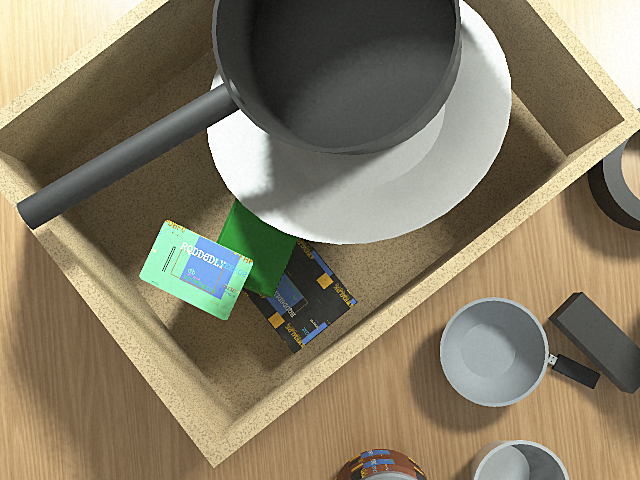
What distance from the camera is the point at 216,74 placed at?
77.0 centimetres

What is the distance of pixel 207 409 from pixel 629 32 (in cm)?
50.8

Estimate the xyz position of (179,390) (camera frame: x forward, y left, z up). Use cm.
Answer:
(69.7, 10.3, -11.0)

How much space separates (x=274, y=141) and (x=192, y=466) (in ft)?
0.993

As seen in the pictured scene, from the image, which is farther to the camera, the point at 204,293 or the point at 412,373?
the point at 412,373

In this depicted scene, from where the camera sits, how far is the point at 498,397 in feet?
2.711

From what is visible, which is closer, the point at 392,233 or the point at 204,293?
the point at 392,233

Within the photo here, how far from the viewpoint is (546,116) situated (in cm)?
83.5

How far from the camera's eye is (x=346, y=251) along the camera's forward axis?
2.807 feet

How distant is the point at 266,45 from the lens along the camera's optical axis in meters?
0.743

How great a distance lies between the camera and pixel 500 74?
72.6cm

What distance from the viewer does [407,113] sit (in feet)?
2.381

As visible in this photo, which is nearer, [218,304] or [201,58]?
[218,304]

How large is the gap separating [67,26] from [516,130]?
0.420m

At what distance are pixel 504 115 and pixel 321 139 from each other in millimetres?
140

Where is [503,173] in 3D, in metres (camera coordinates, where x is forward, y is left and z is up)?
(0.860, -0.165, 0.060)

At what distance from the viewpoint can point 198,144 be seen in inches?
33.97

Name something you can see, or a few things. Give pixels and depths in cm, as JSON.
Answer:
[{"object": "bowl", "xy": [494, 351], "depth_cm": 84.8}, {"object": "box", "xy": [304, 298], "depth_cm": 82.5}]
